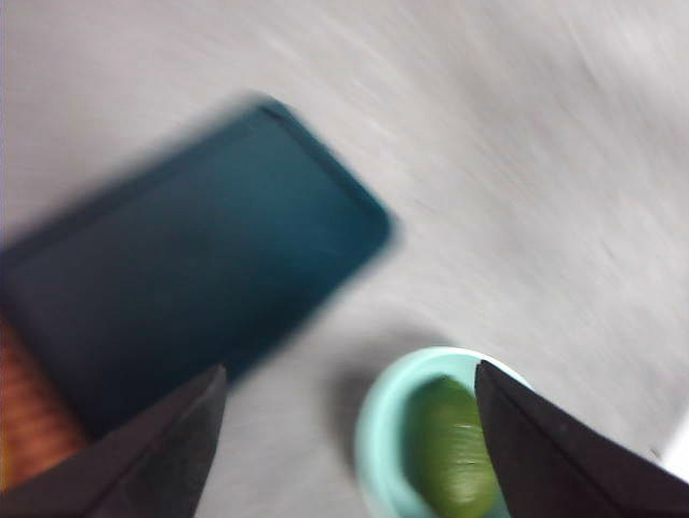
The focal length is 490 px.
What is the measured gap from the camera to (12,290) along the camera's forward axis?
0.30 m

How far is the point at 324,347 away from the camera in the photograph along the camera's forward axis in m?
0.33

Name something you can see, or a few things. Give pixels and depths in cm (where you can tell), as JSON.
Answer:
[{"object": "olive-green avocado", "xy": [453, 447], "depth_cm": 28.2}, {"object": "teal bowl", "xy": [372, 433]}, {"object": "dark flat tray", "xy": [184, 270], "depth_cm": 32.9}]

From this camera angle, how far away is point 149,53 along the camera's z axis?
38.8cm

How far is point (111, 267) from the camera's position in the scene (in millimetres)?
320

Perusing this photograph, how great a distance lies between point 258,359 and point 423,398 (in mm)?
108

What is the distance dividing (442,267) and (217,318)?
0.557 ft

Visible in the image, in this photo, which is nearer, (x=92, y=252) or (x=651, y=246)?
(x=92, y=252)

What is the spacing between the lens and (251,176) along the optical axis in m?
0.37

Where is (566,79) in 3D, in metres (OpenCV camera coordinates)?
(0.218, -0.176, 0.480)

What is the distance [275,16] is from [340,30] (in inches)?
2.26

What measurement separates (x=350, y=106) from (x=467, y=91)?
11.5 centimetres

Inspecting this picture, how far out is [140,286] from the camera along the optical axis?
319 mm

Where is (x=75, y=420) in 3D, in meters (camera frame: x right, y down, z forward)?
(-0.151, 0.090, 0.278)

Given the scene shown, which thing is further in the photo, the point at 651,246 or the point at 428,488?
the point at 651,246

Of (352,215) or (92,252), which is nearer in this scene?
(92,252)

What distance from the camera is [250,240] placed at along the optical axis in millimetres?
347

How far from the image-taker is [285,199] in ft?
1.20
